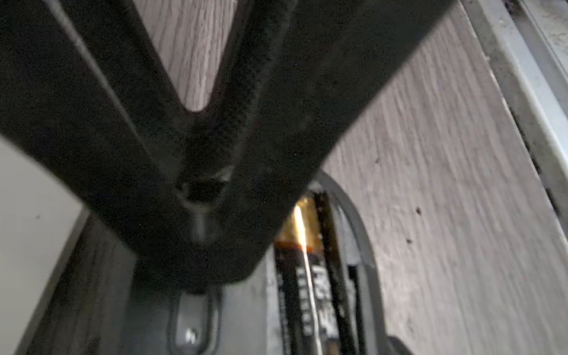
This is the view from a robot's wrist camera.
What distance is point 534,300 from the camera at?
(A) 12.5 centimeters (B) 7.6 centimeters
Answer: (A)
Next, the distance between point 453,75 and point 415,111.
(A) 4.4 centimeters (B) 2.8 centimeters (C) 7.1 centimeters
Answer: (B)
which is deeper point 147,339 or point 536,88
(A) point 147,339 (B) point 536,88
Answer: (B)
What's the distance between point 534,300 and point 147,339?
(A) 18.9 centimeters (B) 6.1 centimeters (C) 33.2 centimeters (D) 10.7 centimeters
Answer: (D)
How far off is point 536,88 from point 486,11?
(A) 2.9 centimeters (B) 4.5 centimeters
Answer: (B)
